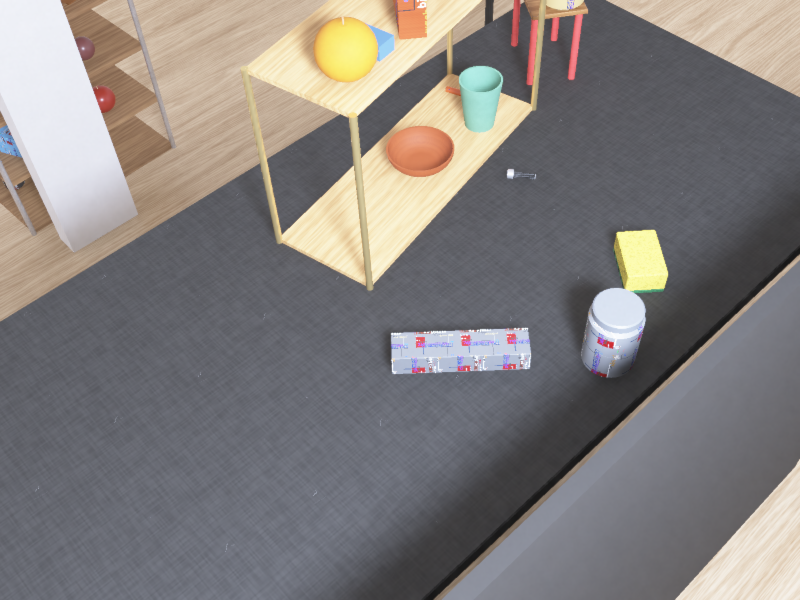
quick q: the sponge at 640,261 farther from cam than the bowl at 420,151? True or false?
false

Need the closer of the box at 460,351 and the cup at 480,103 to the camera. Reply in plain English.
The box is the nearer one.

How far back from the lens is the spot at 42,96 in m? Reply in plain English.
The spot at 42,96 sits about 2.36 m away.

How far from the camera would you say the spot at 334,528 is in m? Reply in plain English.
Roughly 1.13 m from the viewpoint.

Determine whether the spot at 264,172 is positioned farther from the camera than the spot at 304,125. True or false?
false

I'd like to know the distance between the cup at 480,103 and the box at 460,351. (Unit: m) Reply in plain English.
My estimate is 0.47 m.

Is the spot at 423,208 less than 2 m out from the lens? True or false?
true

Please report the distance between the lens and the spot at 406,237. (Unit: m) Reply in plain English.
Around 1.42 m.

